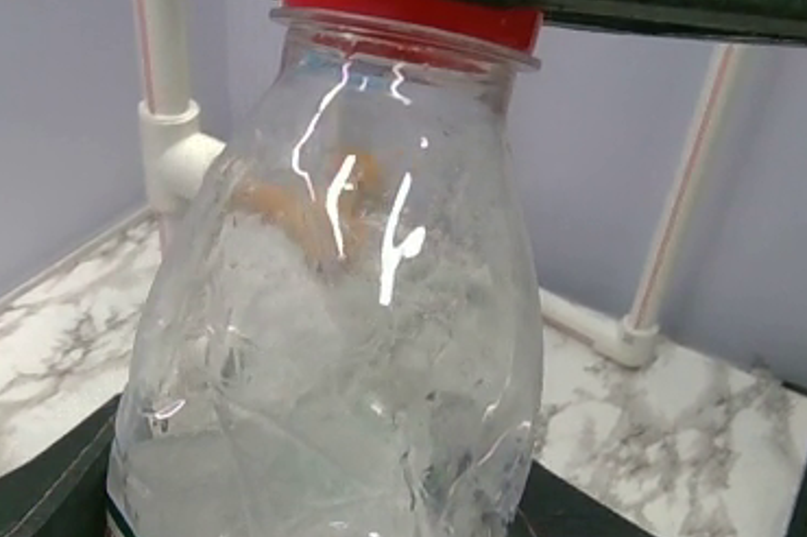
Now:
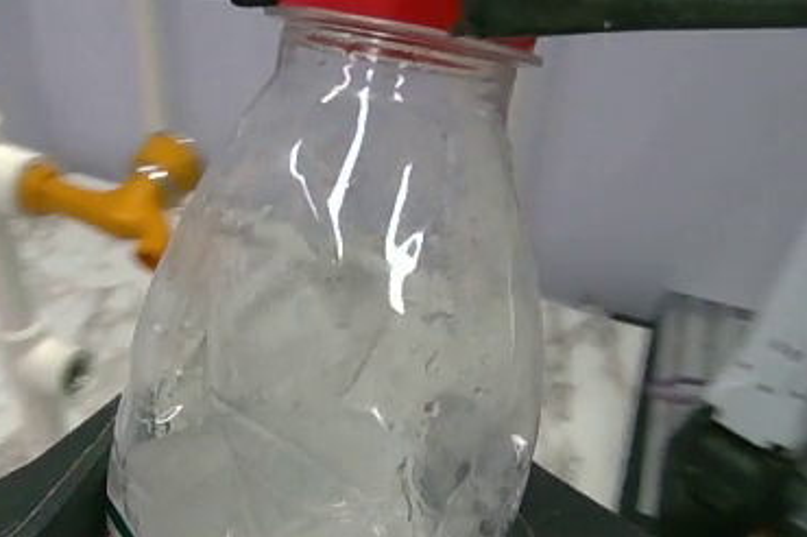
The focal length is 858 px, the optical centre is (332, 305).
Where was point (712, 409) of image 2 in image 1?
out of view
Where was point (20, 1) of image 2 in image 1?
[220, 1]
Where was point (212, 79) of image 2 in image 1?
hidden
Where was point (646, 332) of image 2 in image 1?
out of view
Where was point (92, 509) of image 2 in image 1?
on the gripper
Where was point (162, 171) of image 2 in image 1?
hidden
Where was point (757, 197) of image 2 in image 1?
out of view
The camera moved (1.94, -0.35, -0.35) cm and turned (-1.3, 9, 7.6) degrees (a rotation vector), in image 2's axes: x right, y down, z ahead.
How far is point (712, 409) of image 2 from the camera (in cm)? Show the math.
Same point in image 1: out of view, so can't triangulate
Depth ≈ 56.2 cm
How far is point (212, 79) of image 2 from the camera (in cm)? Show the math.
Same point in image 1: hidden, so can't triangulate
Depth ≈ 93.6 cm
